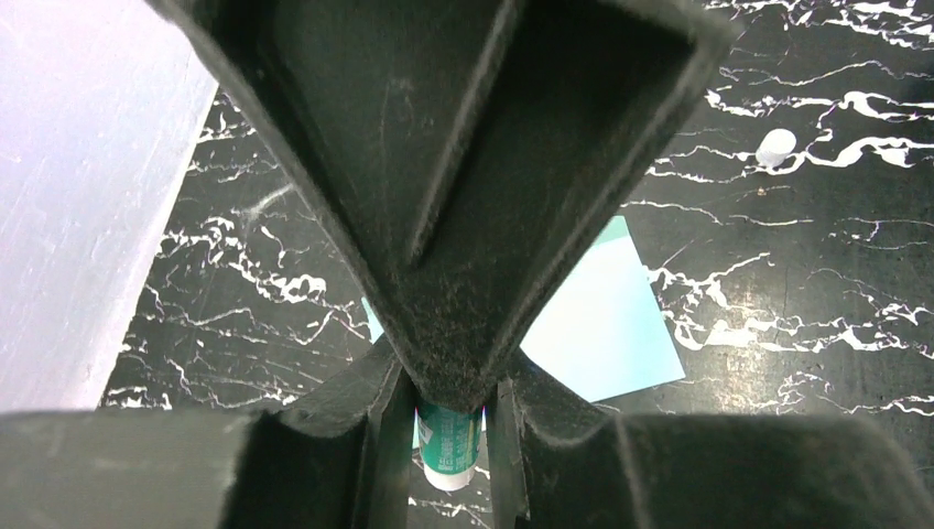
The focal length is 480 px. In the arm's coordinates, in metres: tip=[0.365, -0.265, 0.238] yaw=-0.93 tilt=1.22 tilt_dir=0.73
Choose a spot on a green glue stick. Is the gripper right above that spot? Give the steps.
Green glue stick: pixel (448, 429)
Going straight down, the gripper lands at: (450, 325)
Offset right in the picture ≈ 0.003 m
Offset up in the picture ≈ -0.031 m
Picture right, in the arm's axes = (cos(yaw), sin(yaw)) = (cos(-0.93), sin(-0.93)) = (0.598, -0.802)
Picture up, in the arm's axes = (-sin(yaw), cos(yaw)) = (0.802, 0.598)
Move = offset right × picture right + offset up × picture up = 0.003 × (0.598, -0.802) + (-0.031) × (0.802, 0.598) = (-0.023, -0.021) m
Target = tip + move = (0.365, -0.265) + (-0.023, -0.021) = (0.342, -0.286) m
Length of the move = √((-0.023)² + (-0.021)²) = 0.031 m
Lined up (within 0.02 m)? 0.031 ≥ 0.02, so no
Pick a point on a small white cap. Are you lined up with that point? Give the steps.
Small white cap: pixel (777, 146)
Going straight down, the gripper lands at: (450, 325)
Offset right in the picture ≈ 0.193 m
Offset up in the picture ≈ 0.165 m
Picture right, in the arm's axes = (cos(yaw), sin(yaw)) = (cos(-0.93), sin(-0.93)) = (0.598, -0.802)
Picture up, in the arm's axes = (-sin(yaw), cos(yaw)) = (0.802, 0.598)
Move = offset right × picture right + offset up × picture up = 0.193 × (0.598, -0.802) + 0.165 × (0.802, 0.598) = (0.248, -0.056) m
Target = tip + move = (0.365, -0.265) + (0.248, -0.056) = (0.613, -0.321) m
Length of the move = √(0.248² + (-0.056)²) = 0.254 m
Lined up (within 0.02 m)? 0.254 ≥ 0.02, so no
